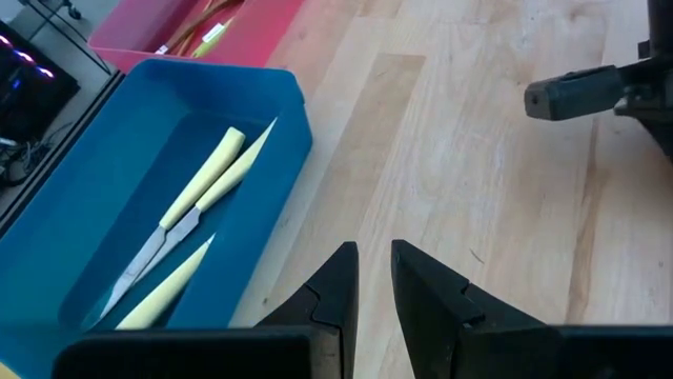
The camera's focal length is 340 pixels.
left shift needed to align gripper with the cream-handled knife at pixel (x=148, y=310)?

yes

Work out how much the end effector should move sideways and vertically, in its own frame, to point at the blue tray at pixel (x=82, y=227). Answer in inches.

left 9.8 in and down 3.2 in

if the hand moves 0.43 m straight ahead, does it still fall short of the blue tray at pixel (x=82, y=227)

no

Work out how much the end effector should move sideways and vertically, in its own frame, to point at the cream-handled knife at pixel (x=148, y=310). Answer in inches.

left 6.1 in and down 4.5 in

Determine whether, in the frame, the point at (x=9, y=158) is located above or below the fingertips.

above

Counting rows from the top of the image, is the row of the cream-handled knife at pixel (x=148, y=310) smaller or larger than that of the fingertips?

larger

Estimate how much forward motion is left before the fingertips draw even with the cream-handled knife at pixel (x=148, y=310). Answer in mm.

114 mm

